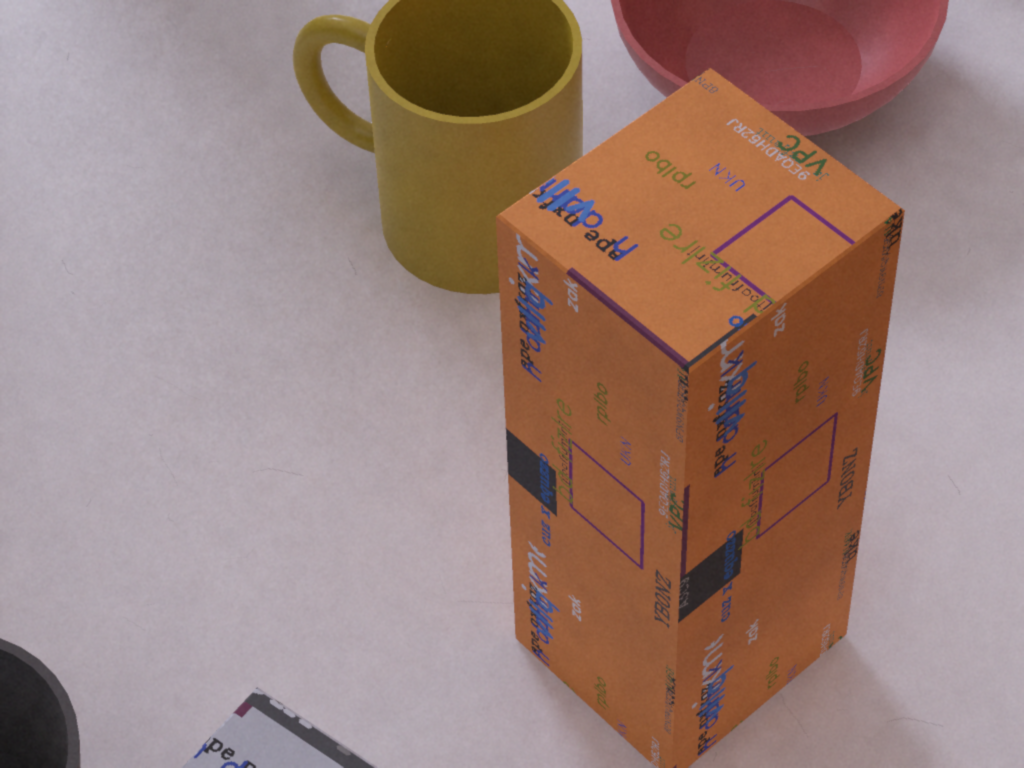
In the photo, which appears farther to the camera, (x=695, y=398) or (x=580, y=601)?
(x=580, y=601)

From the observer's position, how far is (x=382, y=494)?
34.15 inches

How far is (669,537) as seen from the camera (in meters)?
0.701

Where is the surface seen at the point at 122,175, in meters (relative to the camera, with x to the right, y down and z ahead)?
(-0.142, -0.076, 0.958)

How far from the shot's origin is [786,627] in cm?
78.8

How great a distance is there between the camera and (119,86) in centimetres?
98.6

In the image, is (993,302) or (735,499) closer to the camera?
(735,499)

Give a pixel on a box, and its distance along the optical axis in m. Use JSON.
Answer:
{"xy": [691, 411], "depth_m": 0.653}

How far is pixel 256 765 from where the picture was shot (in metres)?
0.556

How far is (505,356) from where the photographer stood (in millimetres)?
717

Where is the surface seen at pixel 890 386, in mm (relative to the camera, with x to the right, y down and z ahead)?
(128, 1, 889)

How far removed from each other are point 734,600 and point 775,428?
7.2 cm

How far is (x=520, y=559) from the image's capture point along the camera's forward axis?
0.790 m

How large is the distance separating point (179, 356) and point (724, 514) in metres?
0.267

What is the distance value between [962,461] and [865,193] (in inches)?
8.57

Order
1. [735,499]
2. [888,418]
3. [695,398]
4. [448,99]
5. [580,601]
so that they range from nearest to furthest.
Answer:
[695,398] < [735,499] < [580,601] < [888,418] < [448,99]

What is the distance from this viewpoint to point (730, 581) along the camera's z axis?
73.6cm

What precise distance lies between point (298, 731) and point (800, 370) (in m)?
0.189
